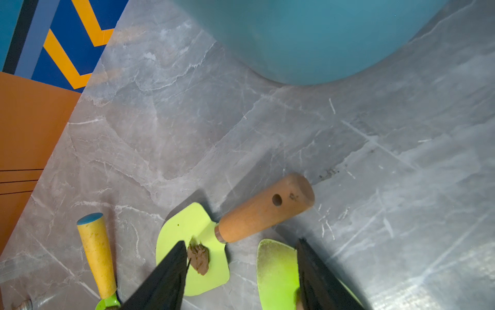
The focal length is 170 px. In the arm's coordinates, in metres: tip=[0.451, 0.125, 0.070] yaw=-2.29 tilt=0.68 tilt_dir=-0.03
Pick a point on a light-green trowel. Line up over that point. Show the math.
Light-green trowel: pixel (193, 227)
Going straight down, the gripper lands at: (261, 231)
Error right in the image ≈ -0.079 m
Error up in the image ≈ -0.017 m, after correcting for the viewing angle (in raw pixels, the point is above the landing spot)
Image right, in the arm's axes = (cos(yaw), sin(yaw)) = (cos(-2.29), sin(-2.29)) = (-0.659, -0.752)
Image up, in the arm's axes = (-sin(yaw), cos(yaw)) = (0.752, -0.659)
Move = error right × image right + error up × image up = -0.079 × (-0.659, -0.752) + (-0.017) × (0.752, -0.659) = (0.039, 0.071) m
New position = tip + move = (0.451, 0.125) + (0.039, 0.071) = (0.490, 0.196) m
Distance to move = √(0.039² + 0.071²) = 0.081 m
Lined up before moving (within 0.02 m)? 0.081 ≥ 0.02, so no
